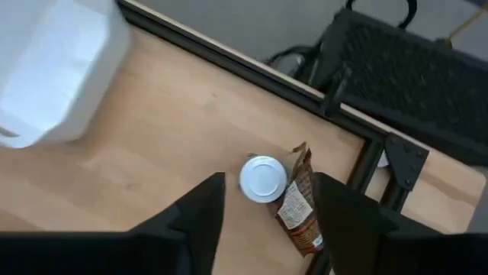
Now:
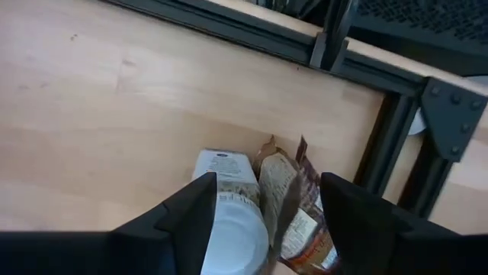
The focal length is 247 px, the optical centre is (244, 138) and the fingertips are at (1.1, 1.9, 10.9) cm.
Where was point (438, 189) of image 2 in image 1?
[399, 207]
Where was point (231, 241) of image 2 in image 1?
[267, 175]
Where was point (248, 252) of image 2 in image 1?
[275, 183]
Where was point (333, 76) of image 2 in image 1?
[332, 122]
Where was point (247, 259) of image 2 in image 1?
[274, 188]
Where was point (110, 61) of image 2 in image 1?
[204, 94]
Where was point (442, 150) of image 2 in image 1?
[399, 180]
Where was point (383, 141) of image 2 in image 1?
[361, 168]
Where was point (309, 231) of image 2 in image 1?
[307, 213]
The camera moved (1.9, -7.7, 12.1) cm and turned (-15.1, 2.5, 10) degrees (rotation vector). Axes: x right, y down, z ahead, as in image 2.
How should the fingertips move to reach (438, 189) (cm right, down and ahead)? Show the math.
Match in image 1: (399, 207)
Lens distortion: small
Corrected for the turn = (399, 207) rotated by (15.1, -2.5, -10) degrees = (385, 114)
Disparity in y = 114 − 189 = -75 px
Pixels from centre = 114 − 138 = -24 px
Depth = (focal length × move down − pixels from centre × move ahead) ÷ disparity = (247 × (-7.7) − (-24) × 12.1) ÷ (-75) = (-1901.9 − (-290.4)) ÷ (-75) = -1611.5 ÷ (-75) = 21.5 cm
Right of the camera ≈ 17.1 cm
Down from the camera ≈ 4.5 cm
Offset = (right, down, depth) − fingertips = (17.1, 4.5, 21.5) − (1.1, 1.9, 10.9) = (16.0, 2.6, 10.6) cm
Would closing now pinch that exact spot? no
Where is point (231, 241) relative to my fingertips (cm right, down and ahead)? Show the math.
Match in image 1: (267, 175)
Lens distortion: small
Corrected for the turn = (267, 175) rotated by (15.1, -2.5, -10) degrees = (256, 106)
Disparity in y = 106 − 241 = -135 px
Pixels from centre = 106 − 138 = -32 px
Depth = (focal length × move down − pixels from centre × move ahead) ÷ disparity = (247 × (-7.7) − (-32) × 12.1) ÷ (-135) = (-1901.9 − (-387.2)) ÷ (-135) = -1514.7 ÷ (-135) = 11.2 cm
Right of the camera = (x − centre x) × depth ÷ focal length = (231 − 244) × 11.2 ÷ 247 = -0.6 cm
Down from the camera = (y − centre y) × depth ÷ focal length = (241 − 138) × 11.2 ÷ 247 = 4.7 cm
Offset = (right, down, depth) − fingertips = (-0.6, 4.7, 11.2) − (1.1, 1.9, 10.9) = (-1.7, 2.8, 0.3) cm
Would closing now pinch that exact spot? no
